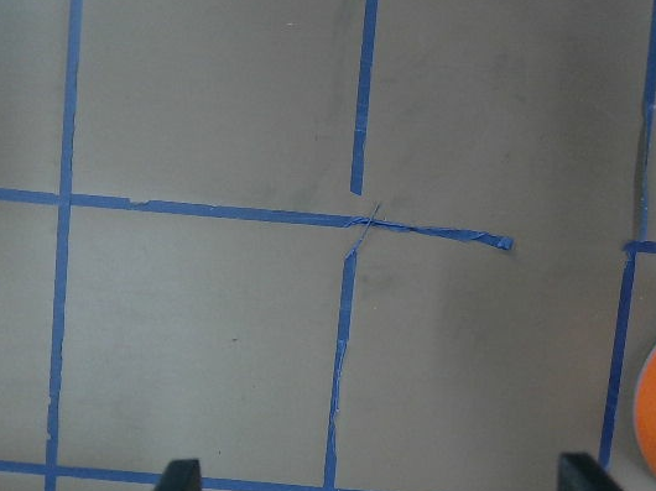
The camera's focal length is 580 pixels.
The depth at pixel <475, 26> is 0.475 m.
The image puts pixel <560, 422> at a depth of 0.491 m.
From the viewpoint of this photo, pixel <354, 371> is 0.491 m away.
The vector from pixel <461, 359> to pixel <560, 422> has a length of 0.103 m.
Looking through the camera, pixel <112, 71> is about 0.481 m away.
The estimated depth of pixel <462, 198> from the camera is 0.483 m.
